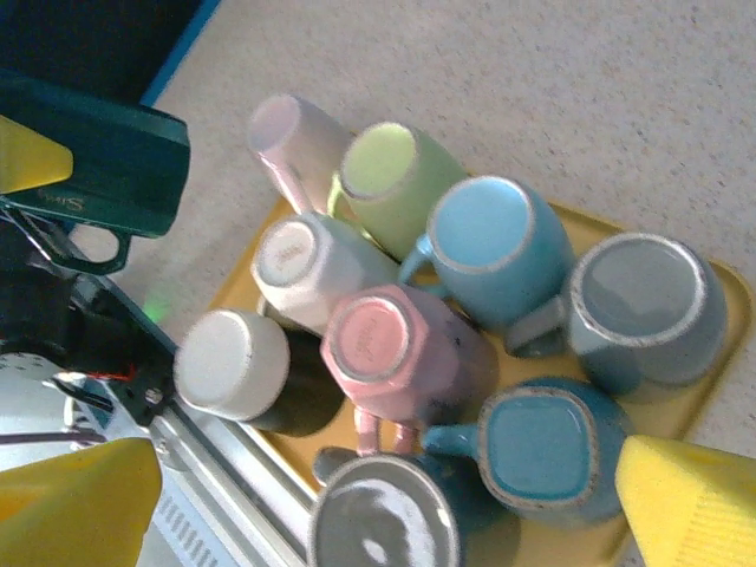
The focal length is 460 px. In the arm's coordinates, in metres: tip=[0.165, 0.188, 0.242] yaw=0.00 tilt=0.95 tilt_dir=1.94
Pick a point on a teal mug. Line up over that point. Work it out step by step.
Teal mug: at (545, 442)
Spot straight below the gripper: (517, 471)
Gap right in the picture ≈ 0.013 m
Gap up in the picture ≈ 0.011 m
Picture right, in the arm's axes = (cos(yaw), sin(yaw)) = (cos(0.00), sin(0.00)) = (1.000, 0.000)
Picture up, in the arm's axes = (-sin(yaw), cos(yaw)) = (0.000, 1.000)
Move = gap right · picture right + gap up · picture up = 0.013 · (1.000, 0.000) + 0.011 · (0.000, 1.000) = (0.013, 0.011) m
Goal = tip + move = (0.165, 0.188) + (0.013, 0.011) = (0.178, 0.199) m
Distance to move = √(0.013² + 0.011²) = 0.017 m
Already lined up (within 0.02 m)? 0.017 < 0.02, so yes
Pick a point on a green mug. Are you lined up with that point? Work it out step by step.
Green mug: at (395, 174)
Spot straight below the gripper: (517, 471)
Gap right in the picture ≈ -0.052 m
Gap up in the picture ≈ 0.167 m
Picture right, in the arm's axes = (cos(yaw), sin(yaw)) = (cos(0.00), sin(0.00)) = (1.000, 0.000)
Picture up, in the arm's axes = (-sin(yaw), cos(yaw)) = (0.000, 1.000)
Move = gap right · picture right + gap up · picture up = -0.052 · (1.000, 0.000) + 0.167 · (0.000, 1.000) = (-0.052, 0.167) m
Goal = tip + move = (0.165, 0.188) + (-0.052, 0.167) = (0.113, 0.355) m
Distance to move = √((-0.052)² + 0.167²) = 0.175 m
Lined up (within 0.02 m)? 0.175 ≥ 0.02, so no
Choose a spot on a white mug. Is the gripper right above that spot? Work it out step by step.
White mug: at (313, 260)
Spot straight below the gripper: (517, 471)
Gap right in the picture ≈ -0.104 m
Gap up in the picture ≈ 0.118 m
Picture right, in the arm's axes = (cos(yaw), sin(yaw)) = (cos(0.00), sin(0.00)) = (1.000, 0.000)
Picture up, in the arm's axes = (-sin(yaw), cos(yaw)) = (0.000, 1.000)
Move = gap right · picture right + gap up · picture up = -0.104 · (1.000, 0.000) + 0.118 · (0.000, 1.000) = (-0.104, 0.118) m
Goal = tip + move = (0.165, 0.188) + (-0.104, 0.118) = (0.061, 0.306) m
Distance to move = √((-0.104)² + 0.118²) = 0.157 m
Lined up (within 0.02 m)? 0.157 ≥ 0.02, so no
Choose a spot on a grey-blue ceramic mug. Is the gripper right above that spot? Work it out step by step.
Grey-blue ceramic mug: at (639, 312)
Spot straight below the gripper: (517, 471)
Gap right in the picture ≈ 0.058 m
Gap up in the picture ≈ 0.062 m
Picture right, in the arm's axes = (cos(yaw), sin(yaw)) = (cos(0.00), sin(0.00)) = (1.000, 0.000)
Picture up, in the arm's axes = (-sin(yaw), cos(yaw)) = (0.000, 1.000)
Move = gap right · picture right + gap up · picture up = 0.058 · (1.000, 0.000) + 0.062 · (0.000, 1.000) = (0.058, 0.062) m
Goal = tip + move = (0.165, 0.188) + (0.058, 0.062) = (0.223, 0.250) m
Distance to move = √(0.058² + 0.062²) = 0.085 m
Lined up (within 0.02 m)? 0.085 ≥ 0.02, so no
